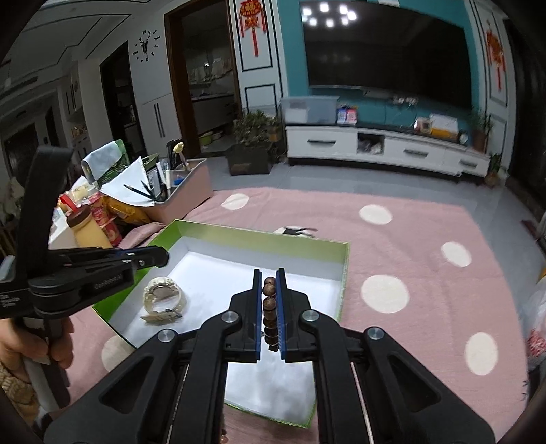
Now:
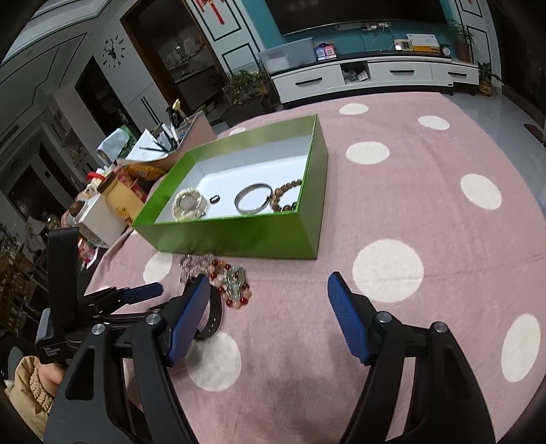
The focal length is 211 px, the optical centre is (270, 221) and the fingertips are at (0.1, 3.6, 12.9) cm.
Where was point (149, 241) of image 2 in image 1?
[110, 326]
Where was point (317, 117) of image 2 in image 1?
[348, 246]
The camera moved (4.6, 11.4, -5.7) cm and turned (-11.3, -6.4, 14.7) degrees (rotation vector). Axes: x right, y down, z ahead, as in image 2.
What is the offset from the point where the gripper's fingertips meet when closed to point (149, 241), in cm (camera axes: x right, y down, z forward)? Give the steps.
In image 1: (110, 326)
Lens distortion: too large to triangulate
Depth ~ 30.8 cm
Right of the camera ~ -20.0 cm
Down from the camera ~ 3.3 cm
From the fingertips = (right, down, depth) - fingertips = (-20.0, 3.3, 30.8) - (0.1, 3.6, 12.9) = (-20.1, -0.3, 17.9) cm
Would the fingertips close on that exact spot? no
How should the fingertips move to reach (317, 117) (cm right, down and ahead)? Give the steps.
In image 1: (348, 246)
Lens distortion: too large to triangulate
Depth ~ 27.8 cm
Right of the camera ~ 7.0 cm
Down from the camera ~ -15.4 cm
From the fingertips = (right, down, depth) - fingertips = (7.0, -15.4, 27.8) - (0.1, 3.6, 12.9) = (6.9, -19.0, 14.9) cm
Would the fingertips close on that exact spot? no
